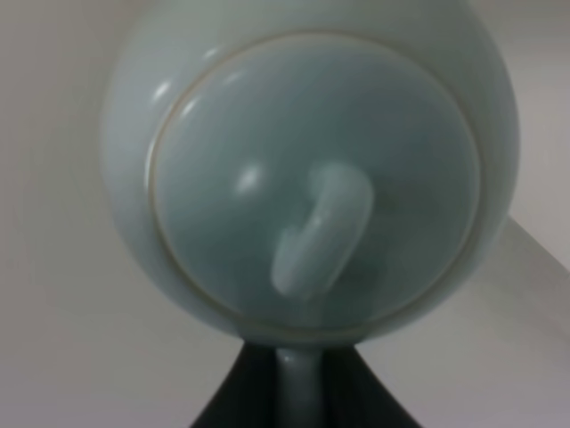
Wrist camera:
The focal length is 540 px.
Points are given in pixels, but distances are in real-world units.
The distance separating the spot at pixel (95,407) and the spot at pixel (63,268) is roughly 7 cm.
Between the spot at pixel (146,407) and the spot at pixel (532,144), the distance is 22 cm.
The z-distance from the camera to the spot at pixel (70,83) is 24 cm.
Looking through the camera, the spot at pixel (95,407) is about 28 cm away.
The distance from the camera to the spot at pixel (435,323) is 29 cm.
From the viewpoint of this photo, the spot at pixel (146,407) is 28 cm away.
